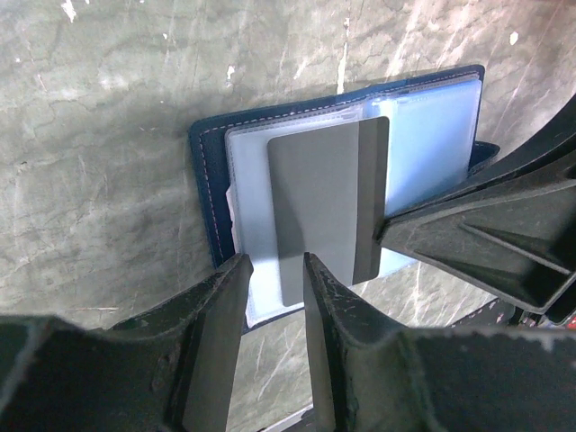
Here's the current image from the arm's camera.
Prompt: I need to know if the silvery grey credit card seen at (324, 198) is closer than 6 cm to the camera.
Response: no

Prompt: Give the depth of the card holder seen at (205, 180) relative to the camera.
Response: roughly 12.5 cm

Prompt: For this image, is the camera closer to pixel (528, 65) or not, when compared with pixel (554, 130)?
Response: no

